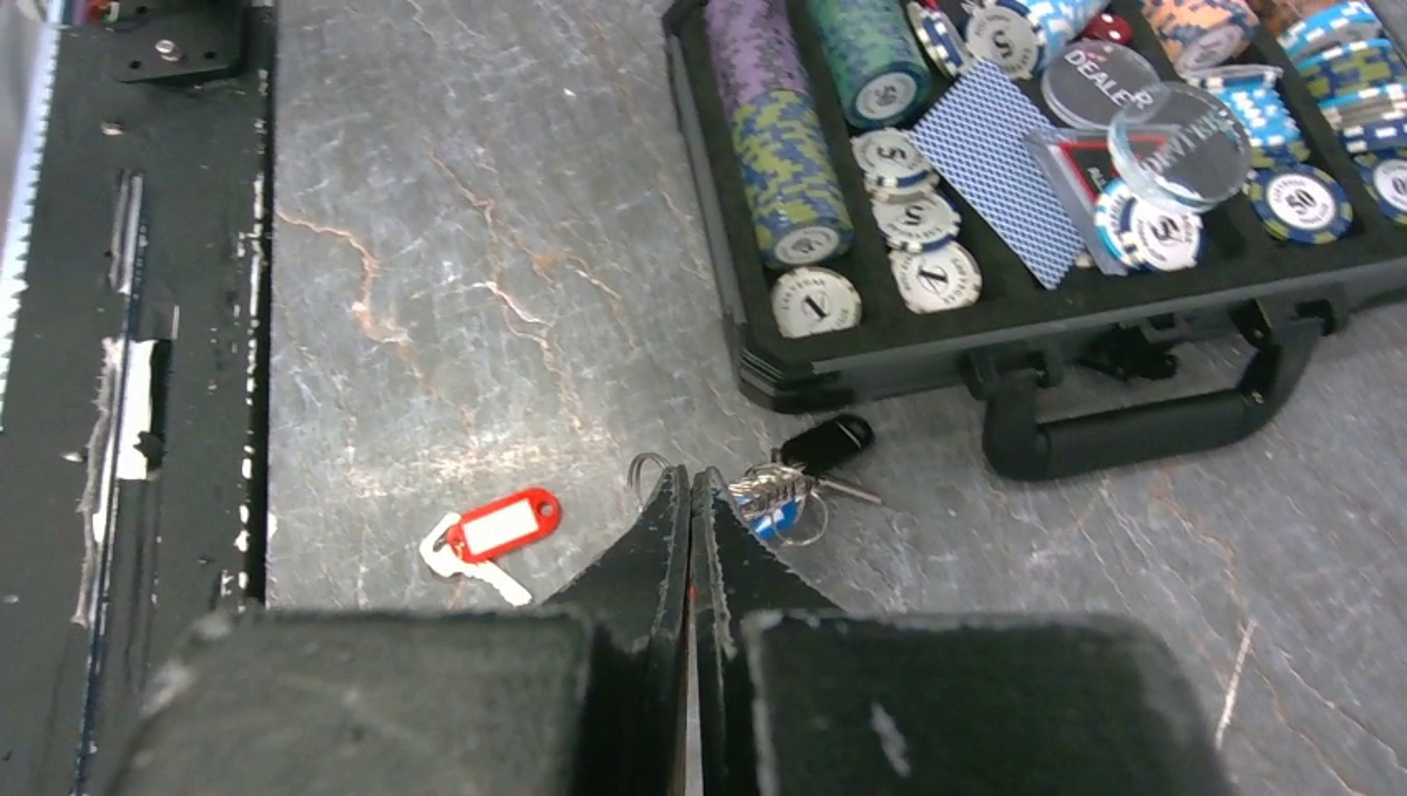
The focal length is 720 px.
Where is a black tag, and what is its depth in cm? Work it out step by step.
Location: (837, 440)
Endpoints: (789, 464), (868, 425)
Apparent size = sqrt((868 - 789)^2 + (464 - 425)^2) = 88 px
Physical size: about 4.0 cm
Distance = focal length * physical size / apparent size = 720 * 4.0 / 88 = 32.7 cm
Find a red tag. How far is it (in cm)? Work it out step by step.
Location: (520, 518)
Endpoints: (451, 547), (559, 504)
Apparent size = sqrt((559 - 451)^2 + (547 - 504)^2) = 116 px
Physical size: about 4.9 cm
Distance = focal length * physical size / apparent size = 720 * 4.9 / 116 = 30.4 cm
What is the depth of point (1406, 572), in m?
0.303
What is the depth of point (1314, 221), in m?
0.294
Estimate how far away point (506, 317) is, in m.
0.347
